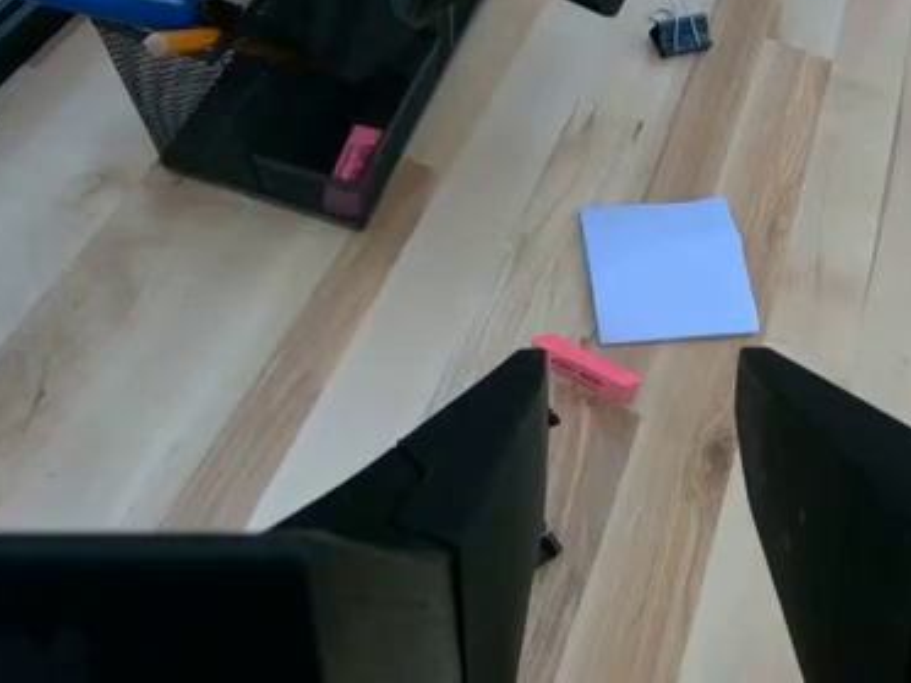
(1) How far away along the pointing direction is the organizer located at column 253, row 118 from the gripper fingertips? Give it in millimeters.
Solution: Around 289 mm forward.
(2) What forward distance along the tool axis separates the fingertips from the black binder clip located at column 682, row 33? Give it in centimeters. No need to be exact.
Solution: Estimated 38 cm.
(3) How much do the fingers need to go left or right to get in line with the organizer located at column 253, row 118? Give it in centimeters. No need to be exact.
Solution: 17 cm left.
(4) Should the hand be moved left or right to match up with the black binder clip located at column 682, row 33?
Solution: Pretty sure it's right.
